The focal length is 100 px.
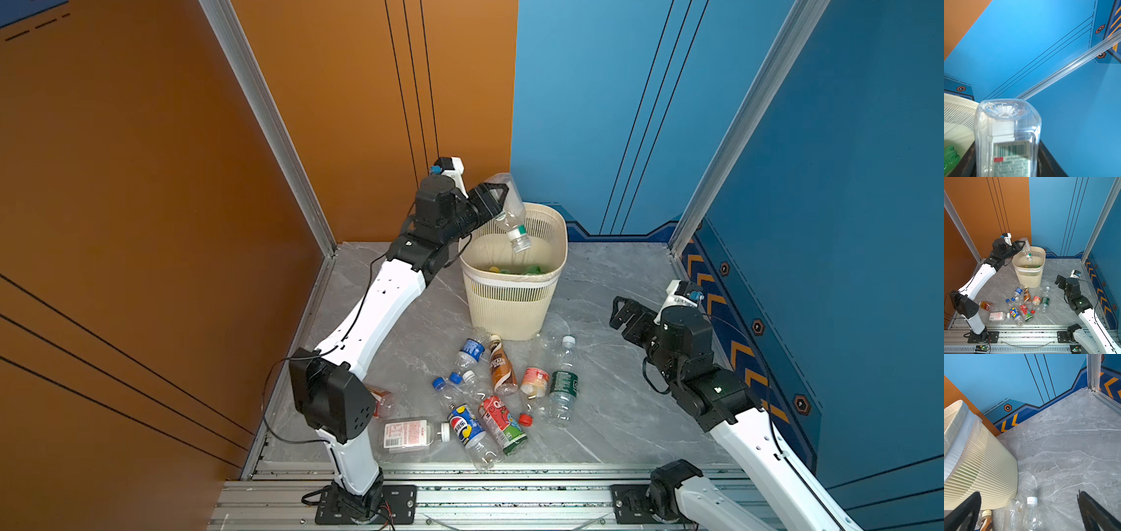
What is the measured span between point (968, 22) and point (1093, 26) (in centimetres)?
54.1

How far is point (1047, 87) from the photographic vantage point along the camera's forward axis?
30.34 inches

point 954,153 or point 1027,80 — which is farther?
point 1027,80

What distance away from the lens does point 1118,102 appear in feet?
2.058

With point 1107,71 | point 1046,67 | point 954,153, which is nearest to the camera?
point 954,153

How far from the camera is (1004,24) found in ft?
0.993

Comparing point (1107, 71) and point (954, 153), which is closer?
point (954, 153)

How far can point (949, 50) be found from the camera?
267mm

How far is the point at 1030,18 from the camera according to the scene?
335mm

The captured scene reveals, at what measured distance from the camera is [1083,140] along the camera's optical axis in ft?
2.078

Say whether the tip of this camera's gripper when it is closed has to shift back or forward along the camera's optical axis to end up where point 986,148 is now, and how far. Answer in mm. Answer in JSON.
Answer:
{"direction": "back", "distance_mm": 32}

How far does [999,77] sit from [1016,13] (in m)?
0.288

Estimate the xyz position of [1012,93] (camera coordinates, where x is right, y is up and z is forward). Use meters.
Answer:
(-0.153, -0.037, 0.717)

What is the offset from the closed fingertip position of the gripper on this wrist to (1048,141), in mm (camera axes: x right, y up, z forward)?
(116, -271, 598)

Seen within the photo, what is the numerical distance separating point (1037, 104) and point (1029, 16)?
0.552 metres

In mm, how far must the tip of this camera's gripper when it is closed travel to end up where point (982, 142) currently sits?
36

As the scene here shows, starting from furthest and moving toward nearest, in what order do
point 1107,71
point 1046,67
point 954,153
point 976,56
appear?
point 1107,71
point 1046,67
point 976,56
point 954,153

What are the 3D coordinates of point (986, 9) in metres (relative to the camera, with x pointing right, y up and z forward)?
(-0.123, 0.202, 0.244)

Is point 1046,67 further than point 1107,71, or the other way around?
point 1107,71

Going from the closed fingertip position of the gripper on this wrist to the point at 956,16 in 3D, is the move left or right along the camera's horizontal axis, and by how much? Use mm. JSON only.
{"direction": "left", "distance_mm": 172}

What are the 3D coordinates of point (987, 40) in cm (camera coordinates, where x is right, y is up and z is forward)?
(-15.4, 15.5, 31.3)

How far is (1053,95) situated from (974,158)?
70.8cm

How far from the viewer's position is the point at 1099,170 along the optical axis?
58.4cm

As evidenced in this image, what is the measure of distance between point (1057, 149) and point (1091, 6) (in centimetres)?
67.4

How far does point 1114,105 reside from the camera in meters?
0.629

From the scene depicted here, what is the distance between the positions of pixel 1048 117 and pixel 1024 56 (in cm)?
43.8

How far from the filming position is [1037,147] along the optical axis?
72 mm
